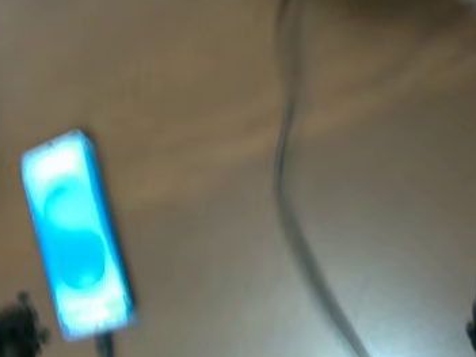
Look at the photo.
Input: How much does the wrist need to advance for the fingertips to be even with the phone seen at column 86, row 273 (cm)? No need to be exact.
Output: 22cm
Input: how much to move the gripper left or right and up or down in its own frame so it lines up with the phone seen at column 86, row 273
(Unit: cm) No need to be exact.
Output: left by 13cm, down by 15cm
